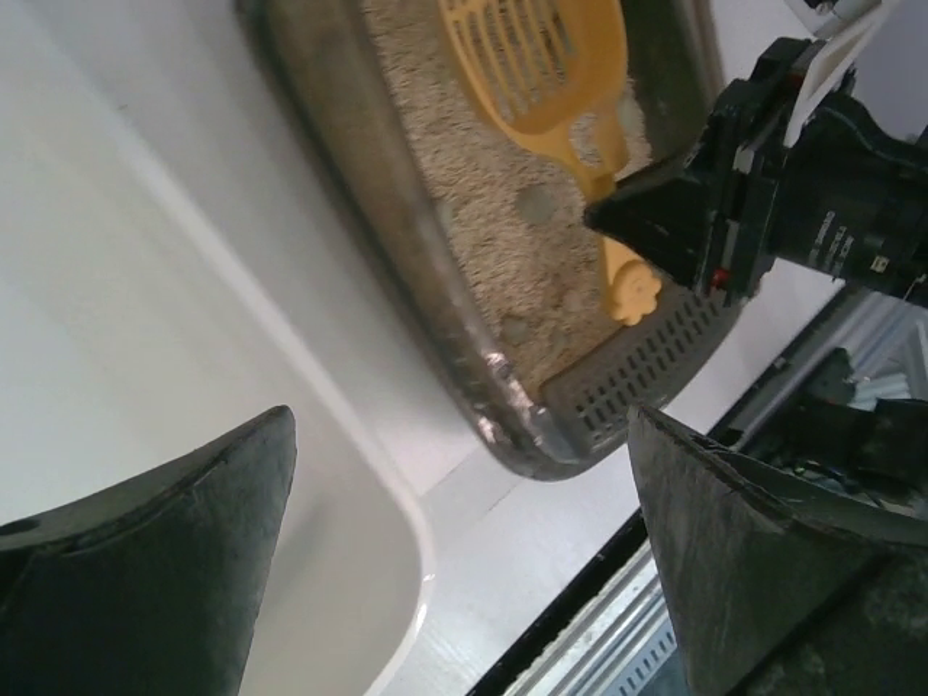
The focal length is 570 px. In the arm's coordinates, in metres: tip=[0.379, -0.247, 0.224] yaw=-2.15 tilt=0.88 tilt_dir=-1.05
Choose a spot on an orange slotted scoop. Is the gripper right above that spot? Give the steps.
Orange slotted scoop: at (514, 80)
Where the gripper would land: (294, 344)
Offset right in the image ~ 0.106 m
Offset up in the image ~ 0.142 m
Image right, in the arm's axes = (cos(yaw), sin(yaw)) = (cos(-2.15), sin(-2.15)) = (-0.547, -0.837)
Image up, in the arm's axes = (-sin(yaw), cos(yaw)) = (0.837, -0.547)
Move = offset right * image right + offset up * image up = 0.106 * (-0.547, -0.837) + 0.142 * (0.837, -0.547) = (0.061, -0.166) m
Target = tip + move = (0.379, -0.247) + (0.061, -0.166) = (0.440, -0.413) m
Length of the move = sqrt(0.061**2 + (-0.166)**2) = 0.177 m
Lined up (within 0.02 m)? 0.177 >= 0.02, so no
